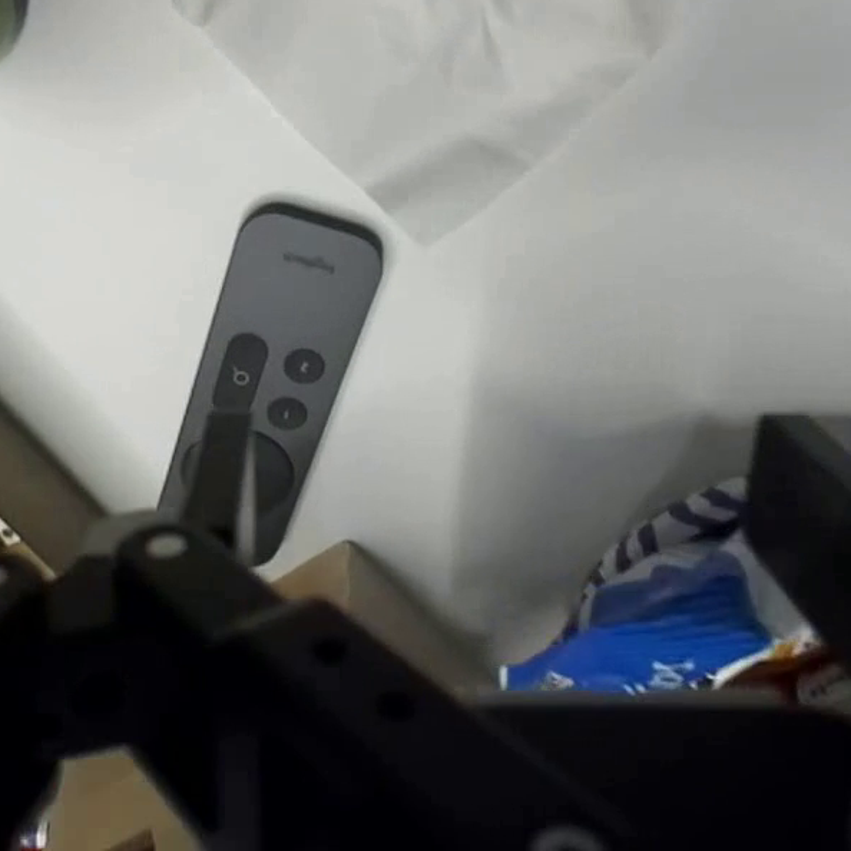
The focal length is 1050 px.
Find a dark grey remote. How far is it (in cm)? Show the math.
Location: (303, 275)
Edge pixels: (203, 356), (333, 403)
Span in the image = √((333 - 203)² + (403 - 356)²) = 138 px
True span ≈ 4.6 cm
Distance from the camera = focal length · true span / span in the image = 1050 · 4.6 / 138 = 35.0 cm
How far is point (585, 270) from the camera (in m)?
0.332
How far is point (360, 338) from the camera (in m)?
0.345
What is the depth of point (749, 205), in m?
0.318
